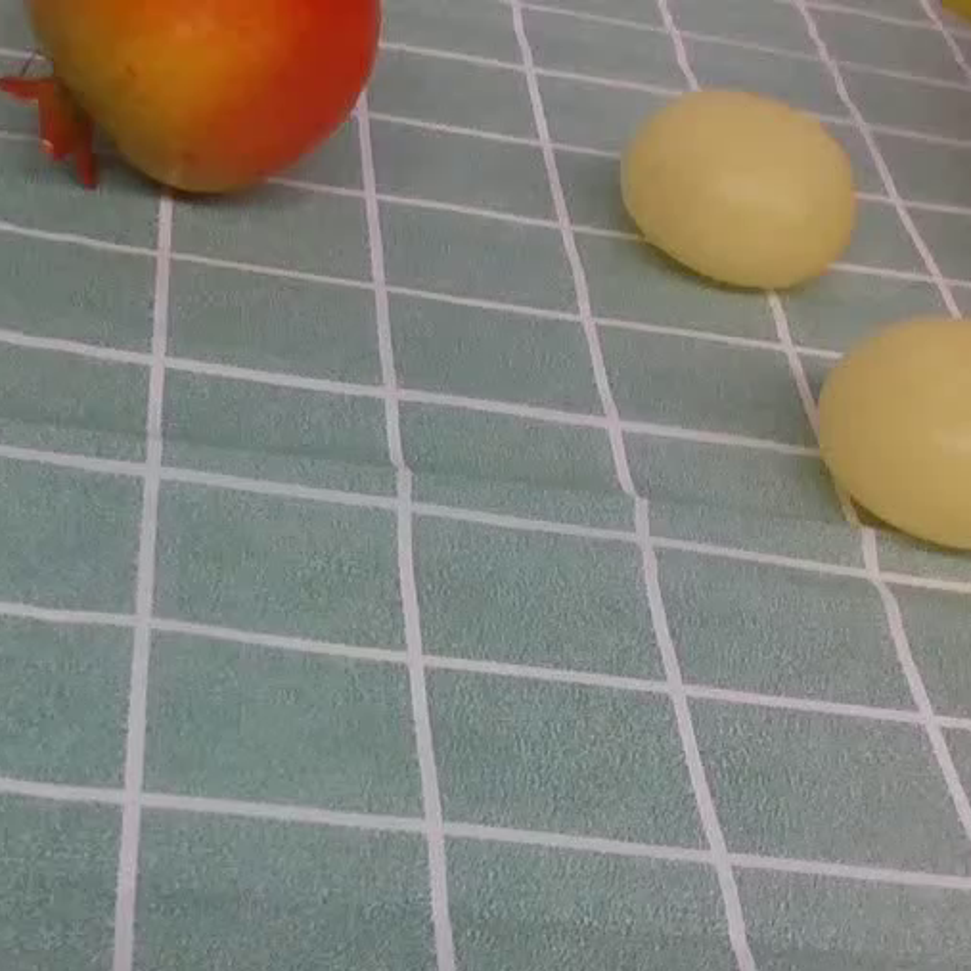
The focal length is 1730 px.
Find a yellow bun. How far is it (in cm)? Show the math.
Position in the image: (740, 179)
Edges: (622, 159), (853, 217)
Apparent span = sqrt((853 - 622)^2 + (217 - 159)^2) = 238 px
Physical span: about 5.4 cm
Distance from the camera = focal length * physical span / apparent span = 1730 * 5.4 / 238 = 39.3 cm
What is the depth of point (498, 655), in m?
0.307
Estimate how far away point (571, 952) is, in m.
0.264
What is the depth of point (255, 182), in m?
0.385
